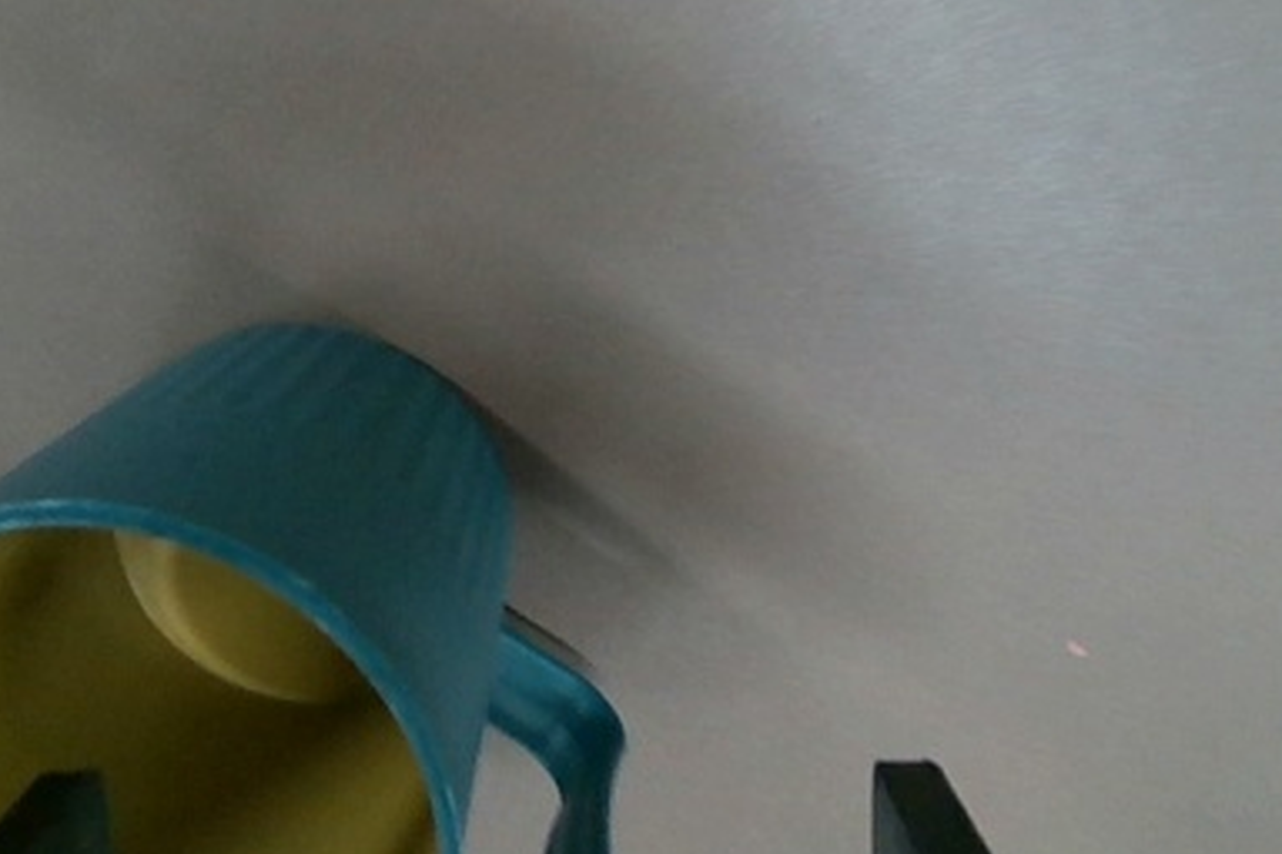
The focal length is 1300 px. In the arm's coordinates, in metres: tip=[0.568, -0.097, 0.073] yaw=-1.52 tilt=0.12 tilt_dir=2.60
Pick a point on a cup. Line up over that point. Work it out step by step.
Cup: at (222, 604)
Where the gripper would land: (492, 788)
Offset right in the image ≈ -0.057 m
Offset up in the image ≈ -0.005 m, after correcting for the viewing angle (in raw pixels, the point is above the landing spot)
Image right, in the arm's axes = (cos(yaw), sin(yaw)) = (cos(-1.52), sin(-1.52)) = (0.051, -0.999)
Image up, in the arm's axes = (-sin(yaw), cos(yaw)) = (0.999, 0.051)
Move = offset right * image right + offset up * image up = -0.057 * (0.051, -0.999) + (-0.005) * (0.999, 0.051) = (-0.008, 0.057) m
Target = tip + move = (0.568, -0.097) + (-0.008, 0.057) = (0.560, -0.040) m
Length of the move = sqrt((-0.008)^2 + 0.057^2) = 0.058 m
Already lined up (within 0.02 m)? 0.058 >= 0.02, so no
